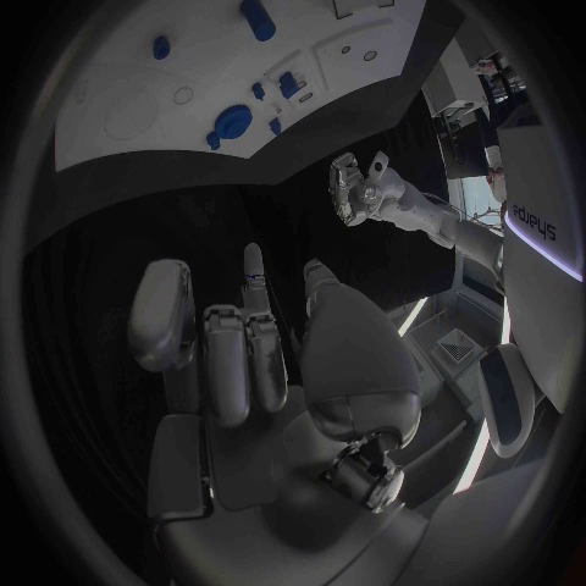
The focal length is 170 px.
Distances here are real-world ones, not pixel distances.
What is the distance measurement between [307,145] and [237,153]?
259 mm

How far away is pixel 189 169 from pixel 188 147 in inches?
2.94

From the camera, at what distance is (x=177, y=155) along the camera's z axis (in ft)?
0.65

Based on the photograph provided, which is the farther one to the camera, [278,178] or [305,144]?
[278,178]

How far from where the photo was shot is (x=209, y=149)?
23.5cm

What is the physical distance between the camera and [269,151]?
386 mm

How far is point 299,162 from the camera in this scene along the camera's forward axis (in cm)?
59.7

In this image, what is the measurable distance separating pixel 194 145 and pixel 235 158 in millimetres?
141

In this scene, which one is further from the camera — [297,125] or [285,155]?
[285,155]

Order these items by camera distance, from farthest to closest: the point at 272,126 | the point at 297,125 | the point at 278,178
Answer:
1. the point at 278,178
2. the point at 297,125
3. the point at 272,126

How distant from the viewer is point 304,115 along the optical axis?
27.3 cm

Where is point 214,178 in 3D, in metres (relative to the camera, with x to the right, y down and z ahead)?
(-0.201, -0.243, 0.366)

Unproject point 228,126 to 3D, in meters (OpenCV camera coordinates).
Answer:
(-0.094, -0.204, 0.190)

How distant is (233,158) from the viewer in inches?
12.78

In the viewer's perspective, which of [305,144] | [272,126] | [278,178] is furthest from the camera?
[278,178]

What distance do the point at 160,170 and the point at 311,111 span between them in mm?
315

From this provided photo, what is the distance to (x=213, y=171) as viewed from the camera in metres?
0.33

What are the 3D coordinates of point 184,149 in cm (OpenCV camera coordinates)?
(-17.3, -19.0, 19.5)

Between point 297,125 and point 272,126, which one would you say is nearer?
point 272,126

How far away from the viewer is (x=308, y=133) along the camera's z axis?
36.9 centimetres

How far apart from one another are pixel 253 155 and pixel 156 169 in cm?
24.8

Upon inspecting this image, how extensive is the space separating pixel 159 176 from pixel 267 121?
22.1cm

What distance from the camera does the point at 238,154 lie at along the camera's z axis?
12.45 inches
